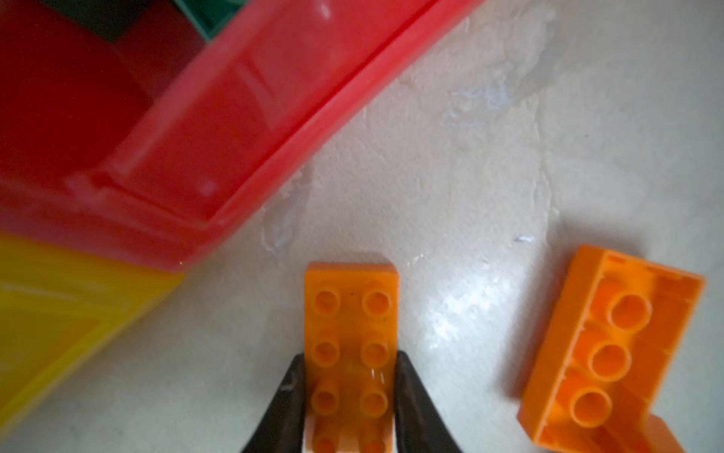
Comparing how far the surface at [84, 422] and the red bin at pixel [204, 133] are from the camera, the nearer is the red bin at pixel [204, 133].
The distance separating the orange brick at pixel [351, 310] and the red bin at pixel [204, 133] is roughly 63 mm.
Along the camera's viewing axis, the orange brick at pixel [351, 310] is 83 mm out.
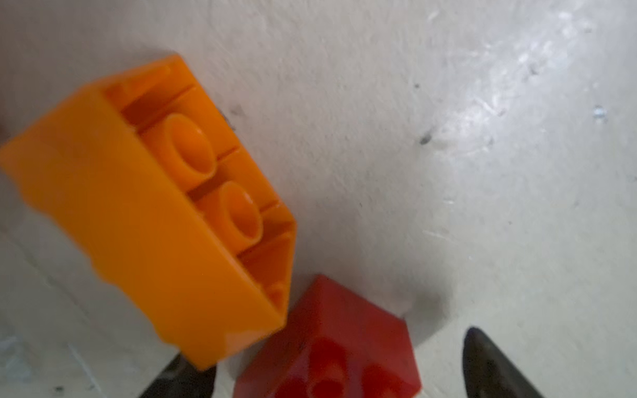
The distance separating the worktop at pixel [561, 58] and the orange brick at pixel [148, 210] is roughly 89 mm.
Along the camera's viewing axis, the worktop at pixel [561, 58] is 73 mm out.
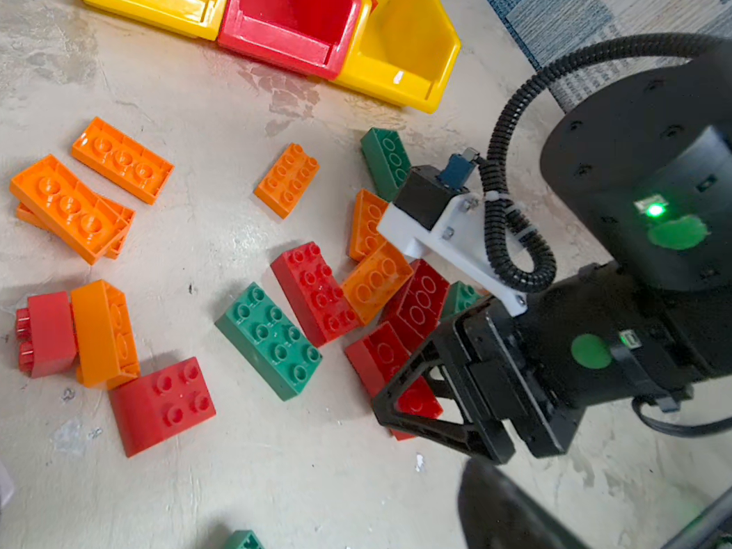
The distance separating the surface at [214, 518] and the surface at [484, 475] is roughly 199 mm.
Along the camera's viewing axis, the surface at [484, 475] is 105 mm out.
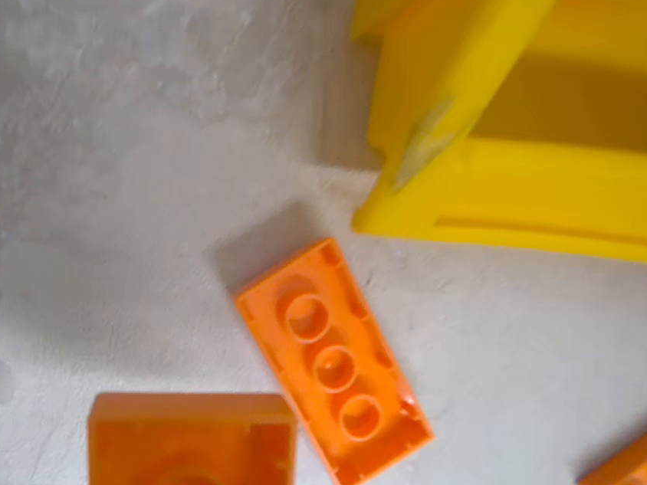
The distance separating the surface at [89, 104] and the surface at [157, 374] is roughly 76 mm.
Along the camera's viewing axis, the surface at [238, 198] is 152 mm out.
